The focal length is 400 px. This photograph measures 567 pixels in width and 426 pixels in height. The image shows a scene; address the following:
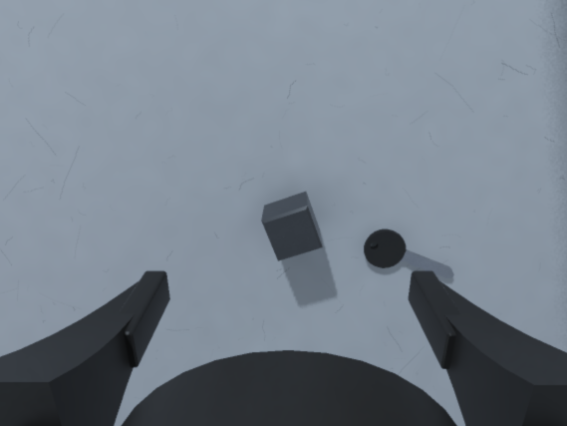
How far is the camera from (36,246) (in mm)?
208

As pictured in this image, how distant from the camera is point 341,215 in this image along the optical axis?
0.197 meters

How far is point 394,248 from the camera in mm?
200

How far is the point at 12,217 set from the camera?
7.95 inches

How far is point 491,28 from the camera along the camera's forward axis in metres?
0.166

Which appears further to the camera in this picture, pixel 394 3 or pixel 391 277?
pixel 391 277

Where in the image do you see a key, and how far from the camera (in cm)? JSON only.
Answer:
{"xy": [398, 252], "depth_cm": 20.1}

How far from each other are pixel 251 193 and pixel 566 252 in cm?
16.0

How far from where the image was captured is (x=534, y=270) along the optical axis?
8.11 inches

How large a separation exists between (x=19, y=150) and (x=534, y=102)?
9.19 inches

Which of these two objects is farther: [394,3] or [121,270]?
[121,270]

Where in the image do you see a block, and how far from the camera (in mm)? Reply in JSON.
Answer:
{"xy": [291, 226], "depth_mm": 177}

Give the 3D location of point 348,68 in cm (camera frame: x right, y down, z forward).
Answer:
(2.8, -6.1, 17.2)

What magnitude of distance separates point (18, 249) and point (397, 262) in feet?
0.642

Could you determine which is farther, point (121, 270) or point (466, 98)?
point (121, 270)

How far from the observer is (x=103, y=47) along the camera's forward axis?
17.1cm

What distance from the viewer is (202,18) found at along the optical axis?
167 millimetres

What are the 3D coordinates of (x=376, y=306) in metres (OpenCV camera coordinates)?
(0.050, 0.051, 0.216)
